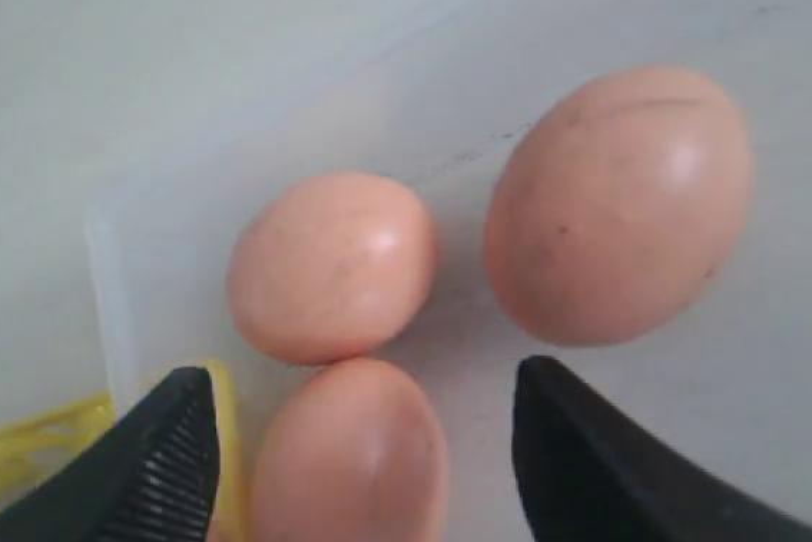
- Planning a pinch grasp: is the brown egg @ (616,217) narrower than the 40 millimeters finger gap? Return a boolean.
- false
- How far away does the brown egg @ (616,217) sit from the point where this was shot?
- That's 11.8 centimeters.
